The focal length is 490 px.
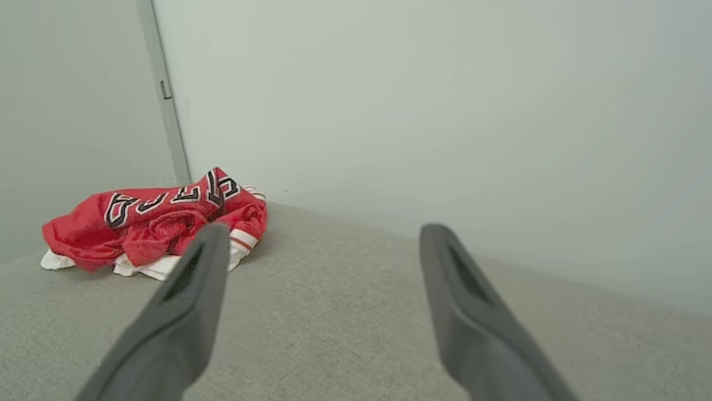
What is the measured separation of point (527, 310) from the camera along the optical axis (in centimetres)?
37.9

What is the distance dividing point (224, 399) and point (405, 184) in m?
0.451

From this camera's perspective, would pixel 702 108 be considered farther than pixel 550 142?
No

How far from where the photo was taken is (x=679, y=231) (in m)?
0.512

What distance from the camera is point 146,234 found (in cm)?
44.5

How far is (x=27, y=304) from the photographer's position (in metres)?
0.404

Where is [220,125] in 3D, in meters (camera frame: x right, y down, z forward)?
(-0.254, -0.140, 0.885)

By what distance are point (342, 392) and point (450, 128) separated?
0.410 m

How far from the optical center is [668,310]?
1.272ft

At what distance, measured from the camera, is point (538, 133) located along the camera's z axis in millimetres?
562

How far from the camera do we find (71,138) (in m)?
0.788

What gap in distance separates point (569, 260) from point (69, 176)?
0.787 metres

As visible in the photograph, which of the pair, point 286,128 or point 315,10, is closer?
point 315,10

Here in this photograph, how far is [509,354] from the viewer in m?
0.074

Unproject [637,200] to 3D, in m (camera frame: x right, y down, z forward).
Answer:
(0.296, 0.000, 0.526)

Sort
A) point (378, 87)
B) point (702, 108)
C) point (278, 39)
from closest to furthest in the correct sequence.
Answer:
point (702, 108) < point (378, 87) < point (278, 39)

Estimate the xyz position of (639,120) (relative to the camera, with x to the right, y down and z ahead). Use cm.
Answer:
(28.4, -8.0, 50.1)

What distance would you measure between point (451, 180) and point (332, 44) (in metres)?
0.254

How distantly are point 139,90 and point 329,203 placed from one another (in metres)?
0.429

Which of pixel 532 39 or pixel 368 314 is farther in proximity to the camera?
pixel 532 39

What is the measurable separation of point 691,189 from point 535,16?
0.236 m

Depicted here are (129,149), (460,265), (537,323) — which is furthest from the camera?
(129,149)

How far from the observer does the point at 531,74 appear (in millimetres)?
546
